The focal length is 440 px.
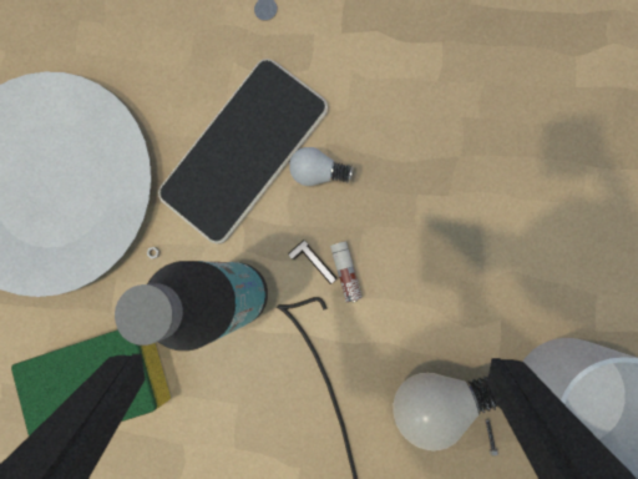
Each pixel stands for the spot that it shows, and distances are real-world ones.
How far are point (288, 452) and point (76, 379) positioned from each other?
0.186 meters

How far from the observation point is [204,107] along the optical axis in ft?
1.324

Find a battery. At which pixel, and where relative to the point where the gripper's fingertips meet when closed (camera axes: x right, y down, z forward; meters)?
(345,272), offset (0.023, -0.002, 0.267)

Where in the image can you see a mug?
[595, 392]

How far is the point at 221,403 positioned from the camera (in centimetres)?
38.6

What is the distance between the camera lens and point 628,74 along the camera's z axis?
1.217 feet

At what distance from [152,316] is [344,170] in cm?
20.1

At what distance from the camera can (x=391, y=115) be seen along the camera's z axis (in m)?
0.387

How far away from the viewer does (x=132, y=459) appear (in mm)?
390

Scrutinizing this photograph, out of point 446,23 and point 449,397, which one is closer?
point 449,397

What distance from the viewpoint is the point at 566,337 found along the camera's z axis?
363 mm

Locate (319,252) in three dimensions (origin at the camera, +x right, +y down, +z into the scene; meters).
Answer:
(0.001, 0.011, 0.386)

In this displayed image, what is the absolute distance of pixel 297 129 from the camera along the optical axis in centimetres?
38.6

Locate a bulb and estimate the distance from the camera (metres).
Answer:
[317,167], 0.360 metres

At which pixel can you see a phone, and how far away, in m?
(243, 151), 0.389 m

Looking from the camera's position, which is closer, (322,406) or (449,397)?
(449,397)

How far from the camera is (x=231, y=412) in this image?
0.384 m

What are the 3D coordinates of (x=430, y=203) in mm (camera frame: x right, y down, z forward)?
(96, -30, 380)

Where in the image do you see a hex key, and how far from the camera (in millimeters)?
[314,260], 378 millimeters

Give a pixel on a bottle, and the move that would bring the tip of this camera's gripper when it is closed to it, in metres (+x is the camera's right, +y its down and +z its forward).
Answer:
(191,303), offset (-0.070, 0.006, 0.142)

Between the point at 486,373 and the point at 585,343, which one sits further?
the point at 486,373

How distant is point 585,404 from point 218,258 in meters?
0.326

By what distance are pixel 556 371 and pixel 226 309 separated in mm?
232
